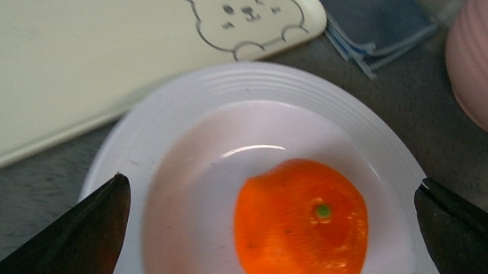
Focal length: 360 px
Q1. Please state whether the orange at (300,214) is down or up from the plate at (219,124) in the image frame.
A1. down

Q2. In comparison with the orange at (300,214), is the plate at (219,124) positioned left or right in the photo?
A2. left

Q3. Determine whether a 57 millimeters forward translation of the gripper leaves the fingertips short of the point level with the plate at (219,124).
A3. yes

